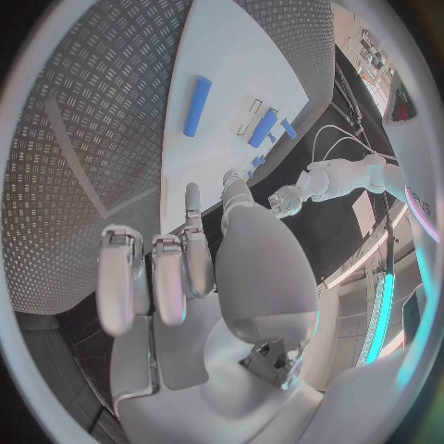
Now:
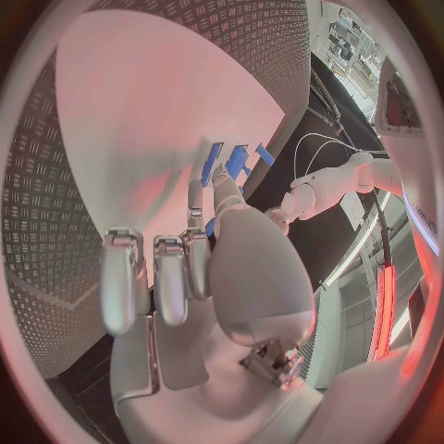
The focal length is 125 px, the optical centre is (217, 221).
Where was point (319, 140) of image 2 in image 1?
[339, 133]
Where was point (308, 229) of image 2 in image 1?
[317, 224]
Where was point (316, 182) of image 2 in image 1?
[331, 169]
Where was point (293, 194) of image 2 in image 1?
[309, 174]
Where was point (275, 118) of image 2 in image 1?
[300, 101]
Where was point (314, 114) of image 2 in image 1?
[336, 110]
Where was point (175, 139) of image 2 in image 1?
[234, 87]
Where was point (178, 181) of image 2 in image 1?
[225, 122]
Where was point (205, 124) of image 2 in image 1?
[253, 85]
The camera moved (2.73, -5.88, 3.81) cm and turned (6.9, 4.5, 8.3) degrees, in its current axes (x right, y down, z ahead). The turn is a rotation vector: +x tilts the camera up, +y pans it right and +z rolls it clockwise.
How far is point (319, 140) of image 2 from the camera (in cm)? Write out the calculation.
Match in image 1: (339, 133)
Lens distortion: too large to triangulate
Depth ~ 51.9 cm
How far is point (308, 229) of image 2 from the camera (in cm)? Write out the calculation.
Match in image 1: (317, 224)
Lens distortion: too large to triangulate
Depth ~ 87.7 cm
